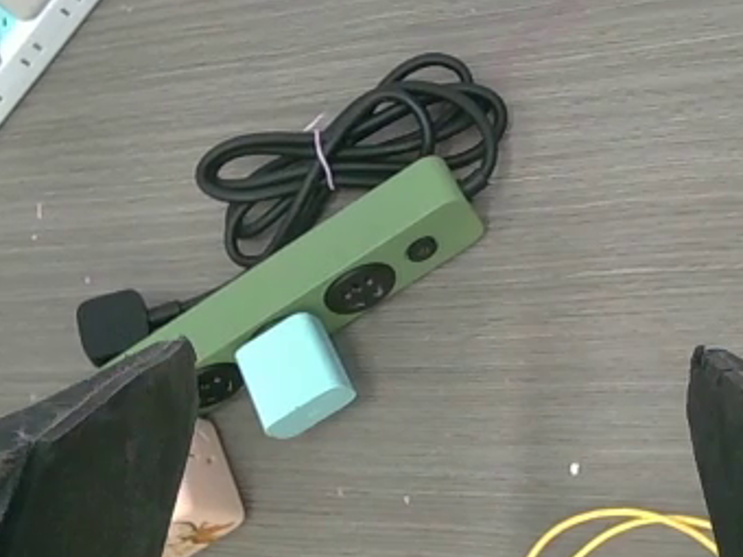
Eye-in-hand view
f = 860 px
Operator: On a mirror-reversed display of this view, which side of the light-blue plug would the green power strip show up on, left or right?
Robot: left
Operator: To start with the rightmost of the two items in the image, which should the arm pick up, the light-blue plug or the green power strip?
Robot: the green power strip
